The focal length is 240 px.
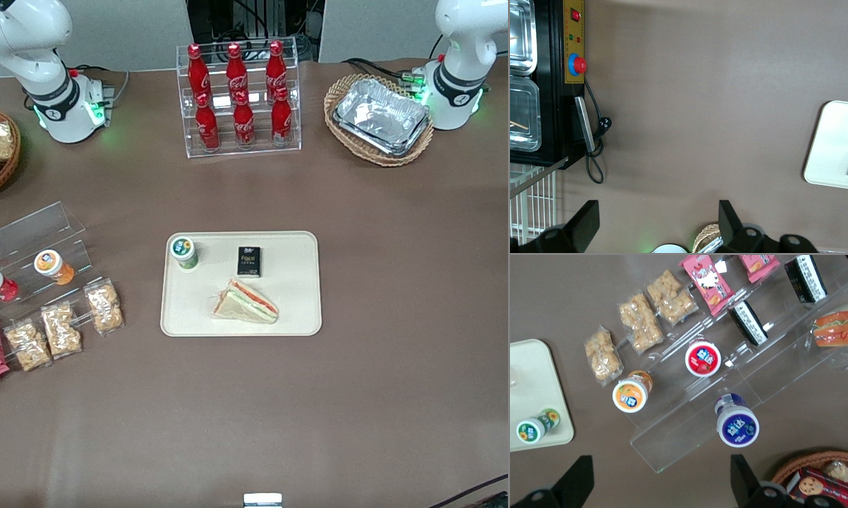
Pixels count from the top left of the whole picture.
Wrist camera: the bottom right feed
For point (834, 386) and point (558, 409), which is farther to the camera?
point (558, 409)

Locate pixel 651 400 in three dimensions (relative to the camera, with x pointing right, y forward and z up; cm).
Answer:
(-6.5, 56.2, -4.5)

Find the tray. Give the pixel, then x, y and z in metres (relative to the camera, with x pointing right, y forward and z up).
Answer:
(529, 369), at (-0.360, 0.563, 0.028)

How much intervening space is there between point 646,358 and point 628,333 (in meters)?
0.068

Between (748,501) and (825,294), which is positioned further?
(825,294)

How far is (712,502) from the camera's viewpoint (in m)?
0.620

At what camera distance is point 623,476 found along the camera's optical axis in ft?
2.030

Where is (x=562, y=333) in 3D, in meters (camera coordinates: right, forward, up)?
(-0.269, 0.538, 0.110)

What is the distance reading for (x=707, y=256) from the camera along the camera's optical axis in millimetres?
417

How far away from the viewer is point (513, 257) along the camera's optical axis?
502 millimetres

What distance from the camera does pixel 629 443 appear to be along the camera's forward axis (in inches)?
23.43

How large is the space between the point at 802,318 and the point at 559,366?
518mm

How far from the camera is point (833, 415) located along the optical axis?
541 mm

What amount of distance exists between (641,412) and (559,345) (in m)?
0.246

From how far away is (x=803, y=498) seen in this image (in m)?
0.505

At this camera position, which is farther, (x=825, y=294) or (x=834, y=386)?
(x=834, y=386)

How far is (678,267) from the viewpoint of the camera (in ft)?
1.594

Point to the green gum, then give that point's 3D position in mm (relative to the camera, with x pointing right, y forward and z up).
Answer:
(535, 428), at (-309, 507, -102)

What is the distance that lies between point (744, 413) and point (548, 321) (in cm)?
47.7
